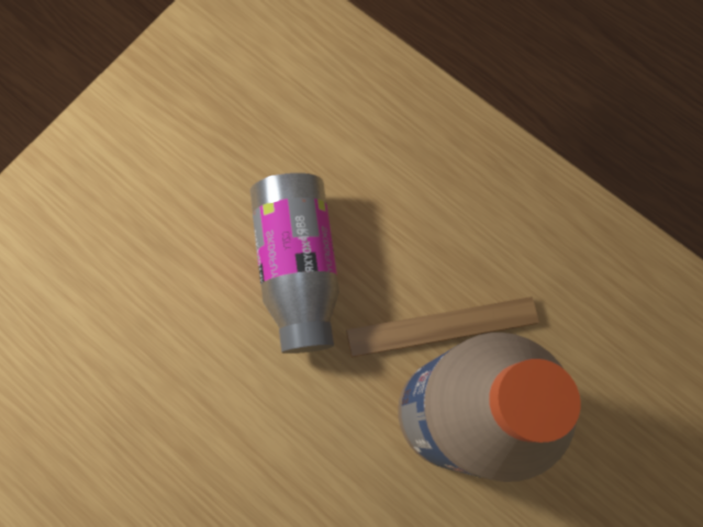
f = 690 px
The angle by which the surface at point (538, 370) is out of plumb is 90°.
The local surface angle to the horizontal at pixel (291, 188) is 6°.
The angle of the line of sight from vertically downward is 14°.
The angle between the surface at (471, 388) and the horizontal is 59°.
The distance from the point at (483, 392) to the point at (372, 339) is 0.137 meters.
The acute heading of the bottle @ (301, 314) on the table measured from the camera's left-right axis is 82°.
